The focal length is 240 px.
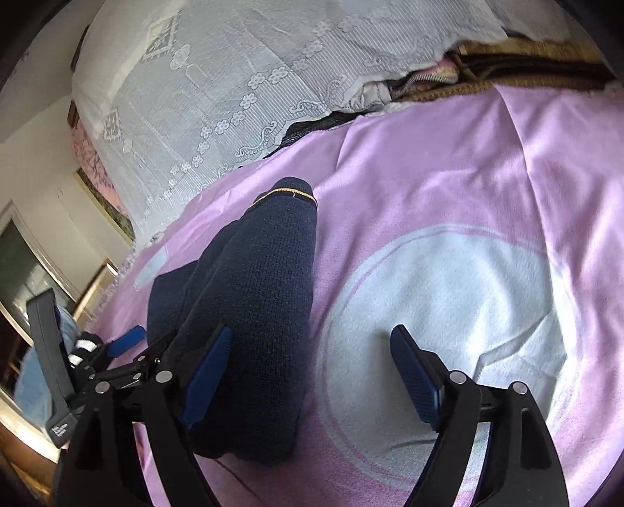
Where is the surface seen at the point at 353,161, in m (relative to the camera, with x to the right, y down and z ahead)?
(0.051, -0.132, 0.284)

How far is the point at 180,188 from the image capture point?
753mm

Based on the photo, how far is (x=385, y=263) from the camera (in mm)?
159

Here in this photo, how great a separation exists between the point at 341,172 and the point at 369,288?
0.615 ft

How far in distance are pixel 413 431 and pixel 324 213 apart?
0.21m

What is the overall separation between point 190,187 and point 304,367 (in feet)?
2.72

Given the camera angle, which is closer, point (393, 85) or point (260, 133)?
point (393, 85)

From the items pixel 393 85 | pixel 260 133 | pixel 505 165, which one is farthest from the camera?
pixel 260 133

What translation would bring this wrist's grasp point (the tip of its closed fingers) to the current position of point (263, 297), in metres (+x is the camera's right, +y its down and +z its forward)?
(-0.030, -0.018, 0.003)

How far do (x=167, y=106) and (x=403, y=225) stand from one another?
778mm

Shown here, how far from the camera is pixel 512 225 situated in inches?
4.75

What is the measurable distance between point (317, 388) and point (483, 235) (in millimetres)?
142

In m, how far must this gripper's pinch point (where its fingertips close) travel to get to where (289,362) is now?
0.02

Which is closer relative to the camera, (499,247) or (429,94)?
(499,247)

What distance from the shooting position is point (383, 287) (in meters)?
0.14

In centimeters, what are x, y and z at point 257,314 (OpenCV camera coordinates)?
(-3.0, 2.7, 12.5)

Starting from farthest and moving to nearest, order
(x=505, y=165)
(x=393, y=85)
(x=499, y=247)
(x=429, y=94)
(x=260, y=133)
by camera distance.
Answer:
(x=260, y=133) → (x=393, y=85) → (x=429, y=94) → (x=505, y=165) → (x=499, y=247)

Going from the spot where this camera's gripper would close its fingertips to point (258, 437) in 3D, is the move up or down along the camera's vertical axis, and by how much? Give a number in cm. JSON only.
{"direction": "down", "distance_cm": 4.6}

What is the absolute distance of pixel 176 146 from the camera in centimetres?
62.8

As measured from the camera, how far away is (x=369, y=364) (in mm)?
114

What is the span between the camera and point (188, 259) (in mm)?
356

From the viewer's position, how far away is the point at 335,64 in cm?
37.1

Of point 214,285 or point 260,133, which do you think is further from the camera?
point 260,133

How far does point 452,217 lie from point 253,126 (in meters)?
0.58

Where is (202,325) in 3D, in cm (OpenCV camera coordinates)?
(-6.3, 3.4, 12.1)

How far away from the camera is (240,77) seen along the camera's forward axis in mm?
447

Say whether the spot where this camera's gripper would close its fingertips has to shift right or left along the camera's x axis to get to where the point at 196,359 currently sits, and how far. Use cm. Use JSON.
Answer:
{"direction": "left", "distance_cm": 4.8}
